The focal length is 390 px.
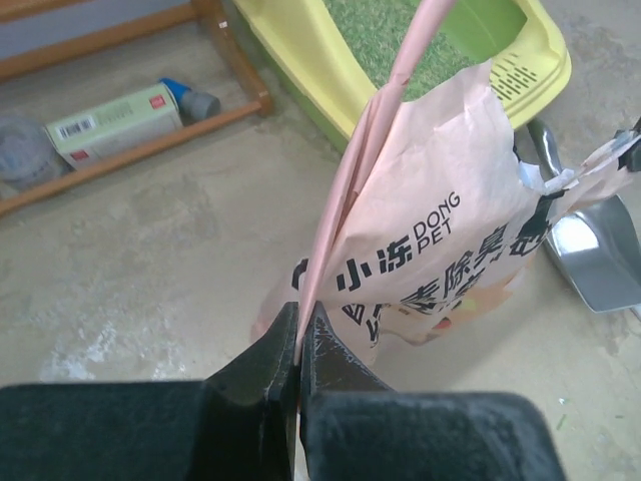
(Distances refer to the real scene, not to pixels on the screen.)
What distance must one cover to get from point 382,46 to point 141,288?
395 millimetres

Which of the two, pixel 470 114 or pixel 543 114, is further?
pixel 543 114

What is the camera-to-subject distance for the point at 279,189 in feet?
1.353

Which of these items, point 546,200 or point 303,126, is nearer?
point 546,200

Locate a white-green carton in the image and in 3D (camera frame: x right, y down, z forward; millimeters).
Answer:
(114, 123), at (-196, -111, 358)

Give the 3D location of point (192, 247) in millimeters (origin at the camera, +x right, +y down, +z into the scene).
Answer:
(-130, 3, 381)

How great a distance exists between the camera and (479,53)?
1.614ft

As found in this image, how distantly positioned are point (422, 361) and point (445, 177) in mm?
246

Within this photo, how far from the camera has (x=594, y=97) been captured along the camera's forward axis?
0.503 metres

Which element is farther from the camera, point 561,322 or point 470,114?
point 561,322

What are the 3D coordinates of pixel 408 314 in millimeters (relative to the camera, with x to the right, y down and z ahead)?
(45, 38, 211)

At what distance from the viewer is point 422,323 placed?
226 mm

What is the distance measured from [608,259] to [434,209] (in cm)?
33.9

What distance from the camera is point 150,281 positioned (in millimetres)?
366

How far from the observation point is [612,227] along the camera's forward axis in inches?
15.43

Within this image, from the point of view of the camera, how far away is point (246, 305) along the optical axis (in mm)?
366

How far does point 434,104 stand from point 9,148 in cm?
38.3

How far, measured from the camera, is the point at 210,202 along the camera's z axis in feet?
1.312
